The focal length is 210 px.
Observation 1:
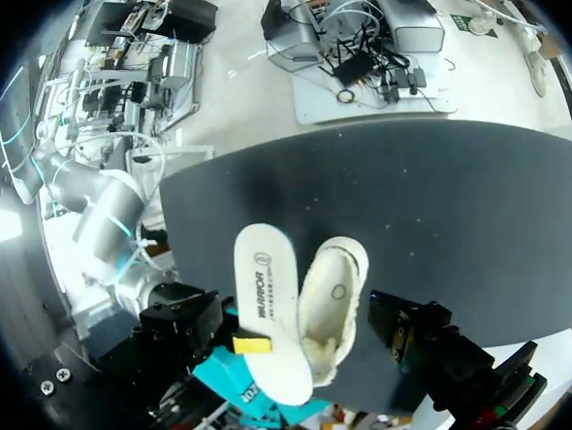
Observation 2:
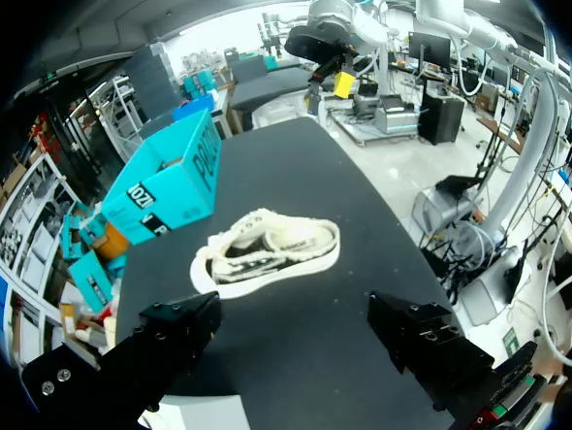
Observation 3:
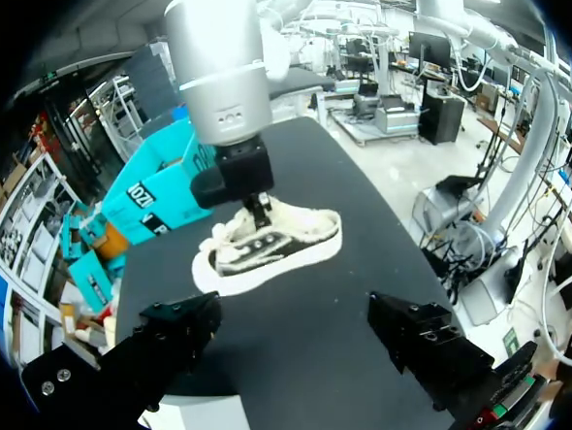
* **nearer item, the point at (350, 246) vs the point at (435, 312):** the point at (435, 312)
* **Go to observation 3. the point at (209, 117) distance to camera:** 18 cm
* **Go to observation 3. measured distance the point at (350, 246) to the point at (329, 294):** 10 cm
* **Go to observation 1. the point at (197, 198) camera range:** 47 cm
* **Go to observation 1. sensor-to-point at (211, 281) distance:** 51 cm
